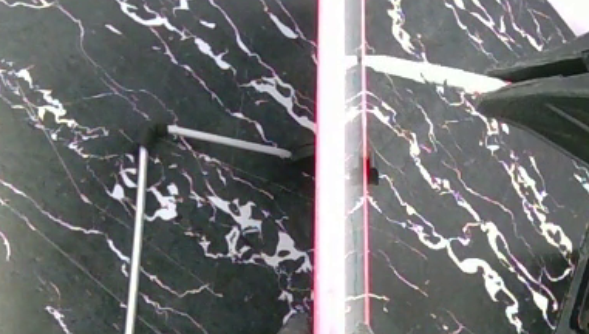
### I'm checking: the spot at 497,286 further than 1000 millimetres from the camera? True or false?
False

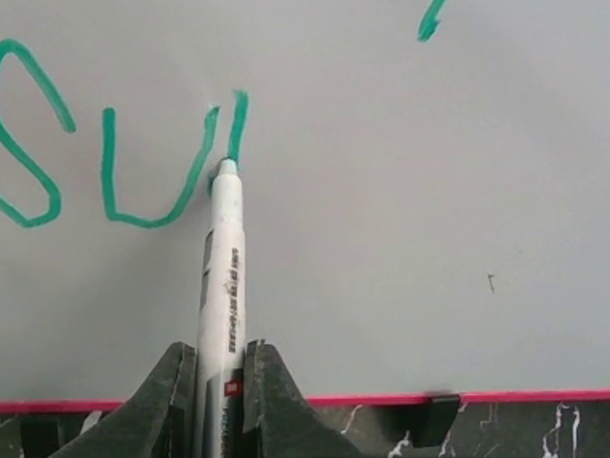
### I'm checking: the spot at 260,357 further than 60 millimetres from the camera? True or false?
True

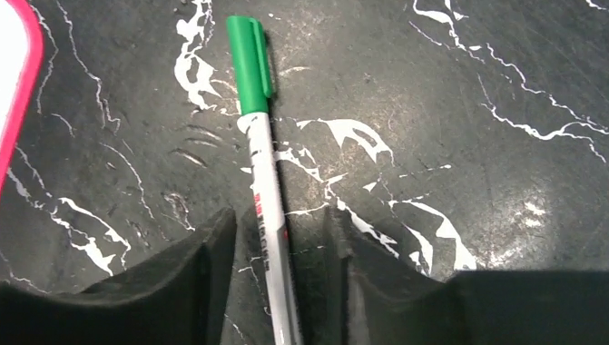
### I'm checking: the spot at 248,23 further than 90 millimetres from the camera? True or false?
True

